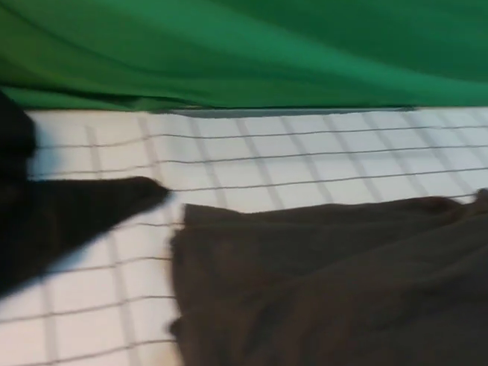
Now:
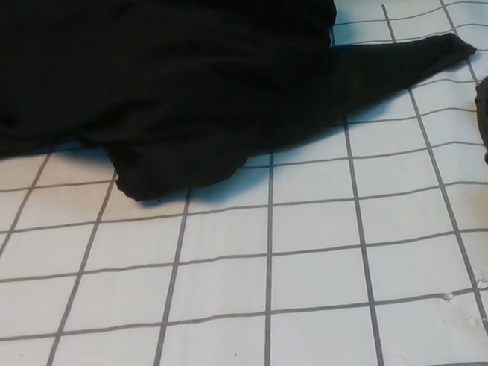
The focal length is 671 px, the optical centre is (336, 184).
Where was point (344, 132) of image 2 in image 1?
[42, 283]
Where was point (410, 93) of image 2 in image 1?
[108, 238]
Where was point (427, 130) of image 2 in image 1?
[121, 283]
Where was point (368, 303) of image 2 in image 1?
out of view
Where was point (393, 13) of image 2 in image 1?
[99, 138]
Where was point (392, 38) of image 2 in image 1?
[96, 169]
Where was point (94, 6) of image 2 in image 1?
out of view
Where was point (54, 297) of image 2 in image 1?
out of view
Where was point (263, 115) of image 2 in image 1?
out of view
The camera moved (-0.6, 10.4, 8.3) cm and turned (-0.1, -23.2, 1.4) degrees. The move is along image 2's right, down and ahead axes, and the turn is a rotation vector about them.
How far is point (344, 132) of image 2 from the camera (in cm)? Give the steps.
Same point in image 1: (42, 283)
Lens distortion: small
Without the rotation = (42, 283) rotated by (0.1, 23.2, -1.4) degrees = (333, 277)
Parallax in y = 277 - 132 = 145 px
Pixels from centre = 277 - 184 = 93 px
Depth = (focal length * move down - pixels from centre * move ahead) / parallax = (671 * 10.4 - 93 * 8.3) / 145 = (6978.4 - 771.9) / 145 = 6206.5 / 145 = 42.8 cm
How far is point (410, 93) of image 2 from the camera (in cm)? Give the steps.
Same point in image 1: (108, 238)
Lens distortion: small
Without the rotation = (108, 238) rotated by (0.1, 23.2, -1.4) degrees = (389, 236)
Parallax in y = 236 - 93 = 143 px
Pixels from centre = 236 - 184 = 52 px
Depth = (focal length * move down - pixels from centre * move ahead) / parallax = (671 * 10.4 - 52 * 8.3) / 143 = (6978.4 - 431.6) / 143 = 6546.8 / 143 = 45.8 cm
